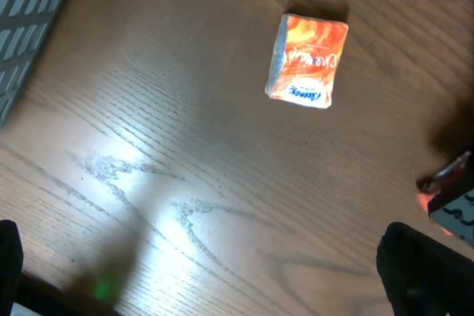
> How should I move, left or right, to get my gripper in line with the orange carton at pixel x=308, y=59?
Right
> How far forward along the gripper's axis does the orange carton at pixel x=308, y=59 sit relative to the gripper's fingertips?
231 millimeters
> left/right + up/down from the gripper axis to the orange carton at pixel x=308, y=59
93 millimeters right, 28 millimeters down
